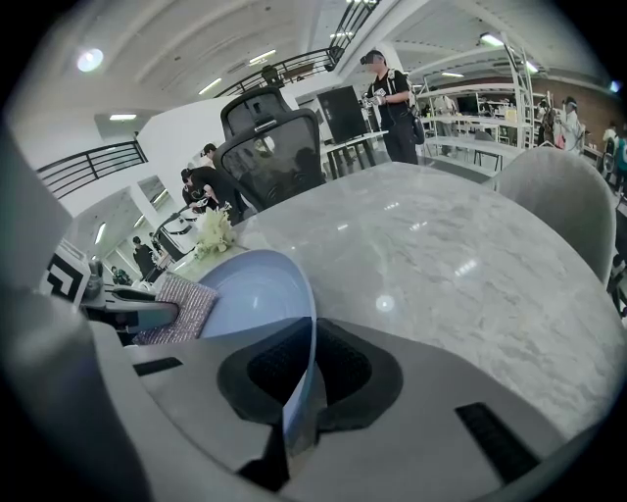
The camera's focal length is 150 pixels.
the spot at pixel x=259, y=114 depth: 17.9 inches.
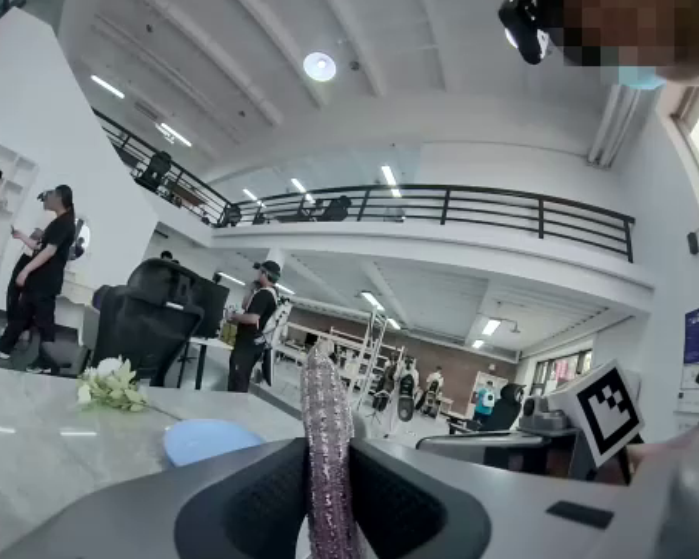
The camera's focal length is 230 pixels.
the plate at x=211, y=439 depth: 16.1 inches.
